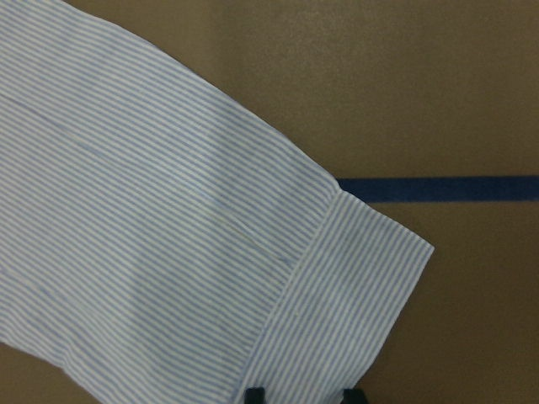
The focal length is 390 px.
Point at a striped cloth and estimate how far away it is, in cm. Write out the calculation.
Pixel: (188, 263)
Endpoints: (68, 374), (235, 101)
Size in the image = sqrt((235 - 68)^2 + (374 - 101)^2) = 320 px
Physical size: about 13.6 cm
Depth = focal length * physical size / size in the image = 390 * 13.6 / 320 = 16.6 cm
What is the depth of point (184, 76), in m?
0.170
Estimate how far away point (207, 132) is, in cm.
16.8
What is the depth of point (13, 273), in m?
0.173
